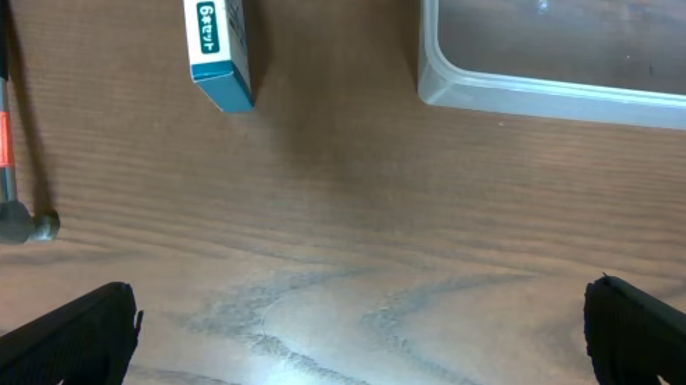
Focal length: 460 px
> For someone looking through this camera's viewfinder, is the container @ x=615, y=0 on their left or right?
a: right b: left
a
> Suppose you trimmed away the left half of the picture. Would most of the container @ x=615, y=0 remain?
a: yes b: no
a
